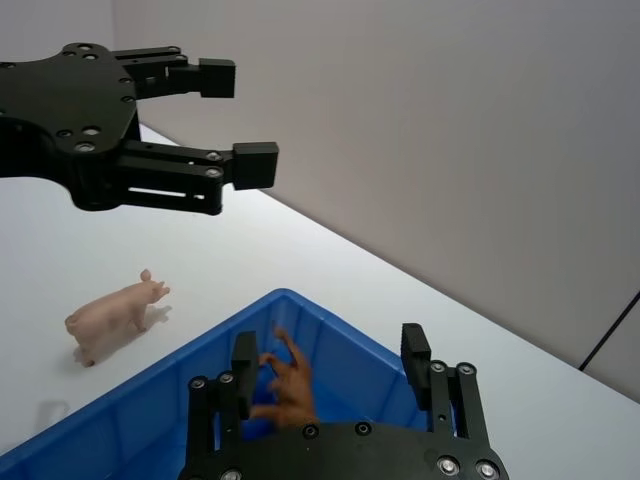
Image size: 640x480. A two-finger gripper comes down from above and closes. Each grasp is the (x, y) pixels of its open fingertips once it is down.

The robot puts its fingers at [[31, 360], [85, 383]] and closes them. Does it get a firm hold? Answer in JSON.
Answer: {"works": false, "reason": "misses"}

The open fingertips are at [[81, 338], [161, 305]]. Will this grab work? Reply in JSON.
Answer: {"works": false, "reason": "too_narrow"}

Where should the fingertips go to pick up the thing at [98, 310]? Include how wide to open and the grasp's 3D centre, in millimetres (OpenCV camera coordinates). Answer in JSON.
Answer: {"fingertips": [[64, 331], [116, 349]], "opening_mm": 50, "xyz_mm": [-193, 85, 331]}

